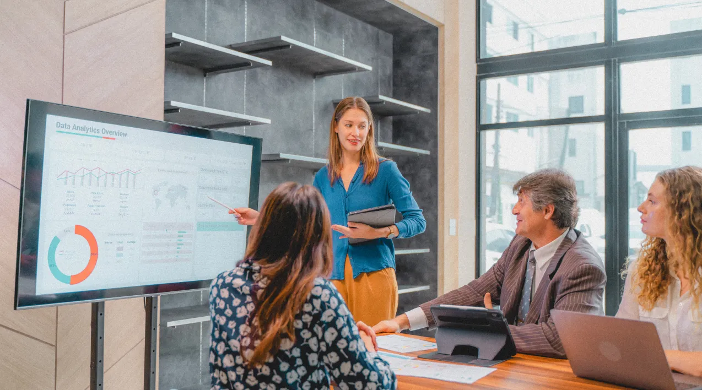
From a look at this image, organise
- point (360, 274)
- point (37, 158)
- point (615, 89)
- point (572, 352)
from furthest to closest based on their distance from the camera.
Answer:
point (615, 89)
point (360, 274)
point (37, 158)
point (572, 352)

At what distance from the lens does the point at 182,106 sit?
2469mm

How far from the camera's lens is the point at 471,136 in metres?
4.67

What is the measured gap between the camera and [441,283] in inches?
175

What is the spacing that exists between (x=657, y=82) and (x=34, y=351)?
3.98 meters

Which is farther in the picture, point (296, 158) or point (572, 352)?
point (296, 158)

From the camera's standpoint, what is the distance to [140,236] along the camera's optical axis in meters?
2.02

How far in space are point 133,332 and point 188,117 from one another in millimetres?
996

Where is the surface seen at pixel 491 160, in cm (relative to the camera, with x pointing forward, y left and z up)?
(471, -111, 28)

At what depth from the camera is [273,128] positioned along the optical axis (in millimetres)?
3553

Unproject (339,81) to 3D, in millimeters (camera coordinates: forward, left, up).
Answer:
(4090, 81, 779)

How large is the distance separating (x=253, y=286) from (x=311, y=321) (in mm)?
131

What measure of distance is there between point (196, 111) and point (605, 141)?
2968 mm

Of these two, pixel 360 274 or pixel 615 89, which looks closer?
pixel 360 274

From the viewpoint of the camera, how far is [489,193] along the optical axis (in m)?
4.71

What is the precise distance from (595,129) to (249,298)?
12.3ft

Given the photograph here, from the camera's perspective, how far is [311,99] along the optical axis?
3842 mm

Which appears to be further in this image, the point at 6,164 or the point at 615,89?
the point at 615,89

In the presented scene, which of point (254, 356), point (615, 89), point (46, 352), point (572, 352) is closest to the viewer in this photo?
point (254, 356)

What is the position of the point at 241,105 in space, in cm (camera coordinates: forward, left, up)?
(335, 61, 50)

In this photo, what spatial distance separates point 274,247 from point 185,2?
222cm

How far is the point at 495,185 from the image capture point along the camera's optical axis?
469cm

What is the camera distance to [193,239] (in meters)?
2.22
